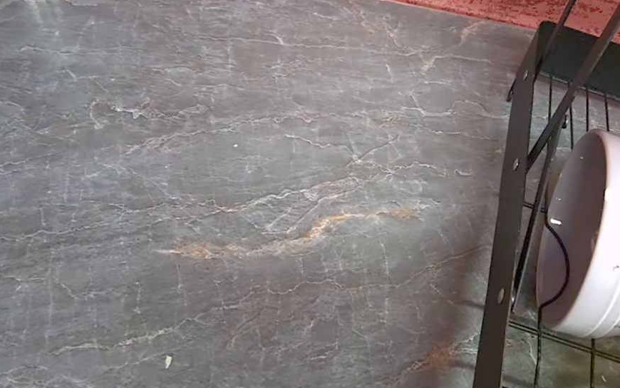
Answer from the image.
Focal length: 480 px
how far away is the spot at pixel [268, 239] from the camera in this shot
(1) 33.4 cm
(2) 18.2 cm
(1)
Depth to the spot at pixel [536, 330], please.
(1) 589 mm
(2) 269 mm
(2)
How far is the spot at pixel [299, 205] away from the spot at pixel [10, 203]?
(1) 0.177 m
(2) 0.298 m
(1)
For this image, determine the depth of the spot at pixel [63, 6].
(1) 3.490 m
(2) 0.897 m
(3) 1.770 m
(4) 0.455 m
(4)
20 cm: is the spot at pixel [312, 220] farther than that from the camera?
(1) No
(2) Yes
(2)
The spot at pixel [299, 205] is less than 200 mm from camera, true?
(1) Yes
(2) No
(2)
